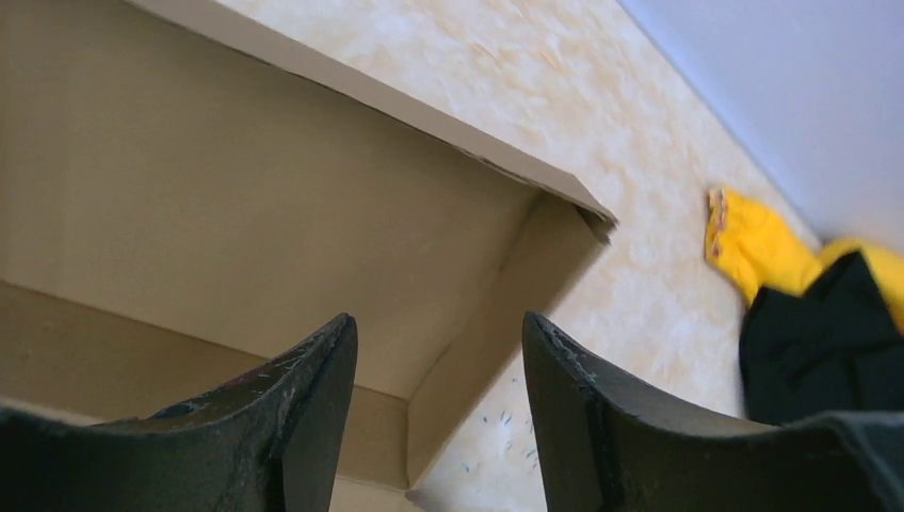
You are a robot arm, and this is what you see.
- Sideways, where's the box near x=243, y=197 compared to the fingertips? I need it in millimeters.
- 95 mm left
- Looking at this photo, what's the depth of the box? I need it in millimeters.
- approx. 219 mm
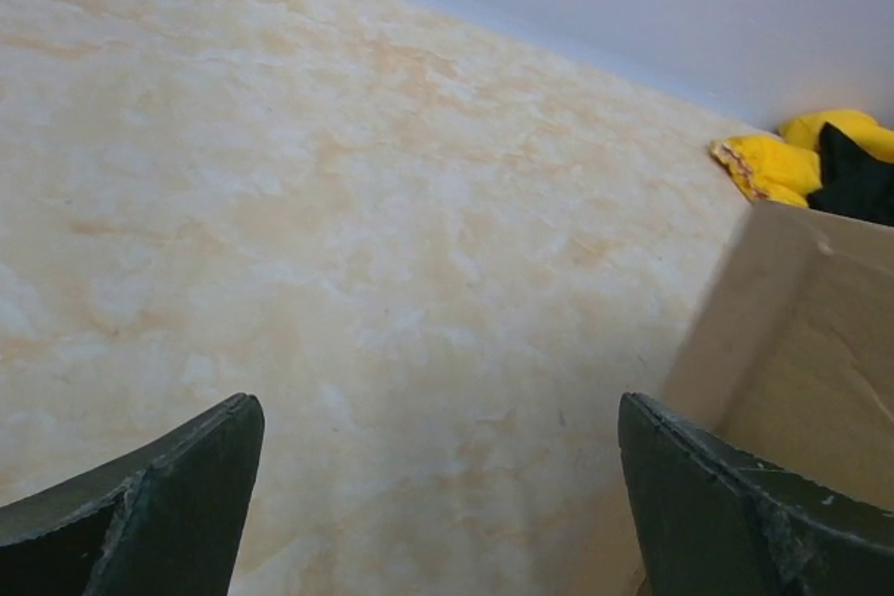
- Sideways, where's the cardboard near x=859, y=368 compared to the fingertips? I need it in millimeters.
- 99 mm right
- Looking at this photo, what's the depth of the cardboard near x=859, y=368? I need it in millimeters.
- approx. 148 mm
